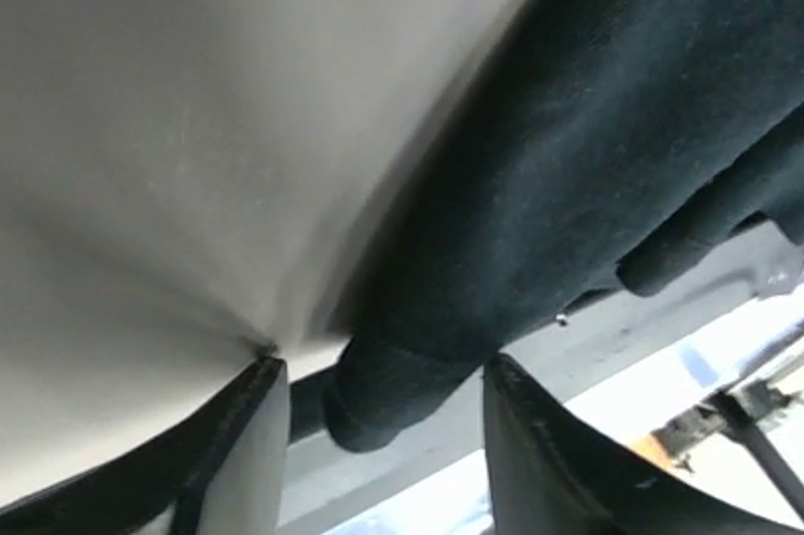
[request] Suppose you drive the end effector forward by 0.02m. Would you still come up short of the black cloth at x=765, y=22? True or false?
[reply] False
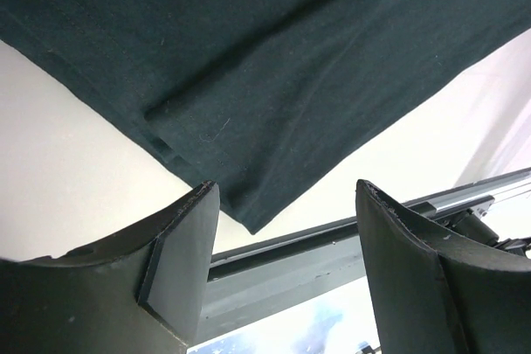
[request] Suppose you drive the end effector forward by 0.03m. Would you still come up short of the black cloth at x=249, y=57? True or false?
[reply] True
